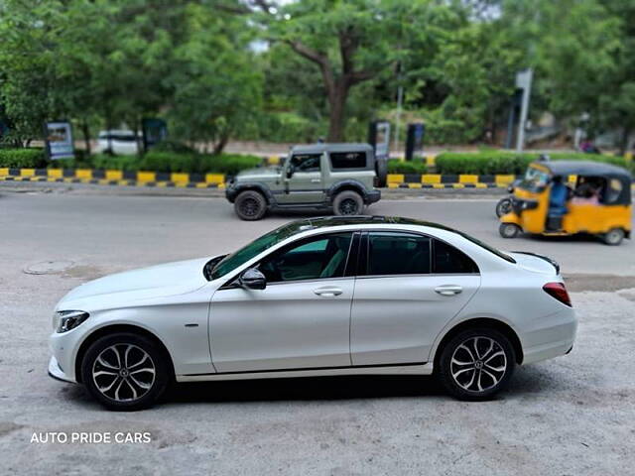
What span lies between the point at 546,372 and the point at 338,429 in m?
2.25

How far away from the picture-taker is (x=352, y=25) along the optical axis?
54.9 ft

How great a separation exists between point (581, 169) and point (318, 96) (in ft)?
73.1

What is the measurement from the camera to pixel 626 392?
4.94 metres

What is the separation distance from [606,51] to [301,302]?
2024 cm

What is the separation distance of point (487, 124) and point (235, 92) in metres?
23.7

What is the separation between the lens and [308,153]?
13172mm

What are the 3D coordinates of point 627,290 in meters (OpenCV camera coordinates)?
(4.36, 0.73, 8.13)

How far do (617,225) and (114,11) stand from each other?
46.7 feet

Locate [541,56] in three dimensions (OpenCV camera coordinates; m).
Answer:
(8.92, -7.26, 23.06)

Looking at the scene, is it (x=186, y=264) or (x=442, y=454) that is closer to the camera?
(x=442, y=454)

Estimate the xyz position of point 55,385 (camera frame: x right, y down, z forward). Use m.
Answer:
(-2.29, 1.28, 5.04)

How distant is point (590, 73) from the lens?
21234 millimetres

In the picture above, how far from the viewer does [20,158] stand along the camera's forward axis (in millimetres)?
8453

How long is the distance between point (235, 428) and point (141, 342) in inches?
38.6

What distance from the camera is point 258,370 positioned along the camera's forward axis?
15.1 ft

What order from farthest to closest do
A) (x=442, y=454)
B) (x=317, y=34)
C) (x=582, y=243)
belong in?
(x=317, y=34) → (x=582, y=243) → (x=442, y=454)

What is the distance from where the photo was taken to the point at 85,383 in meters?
4.52

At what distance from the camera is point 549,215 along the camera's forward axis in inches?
437

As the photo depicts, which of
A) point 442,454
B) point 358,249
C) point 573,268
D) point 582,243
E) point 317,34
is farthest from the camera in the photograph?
point 317,34

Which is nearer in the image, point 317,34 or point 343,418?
point 343,418

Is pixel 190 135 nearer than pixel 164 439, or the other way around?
pixel 164 439

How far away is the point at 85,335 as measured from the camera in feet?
14.6
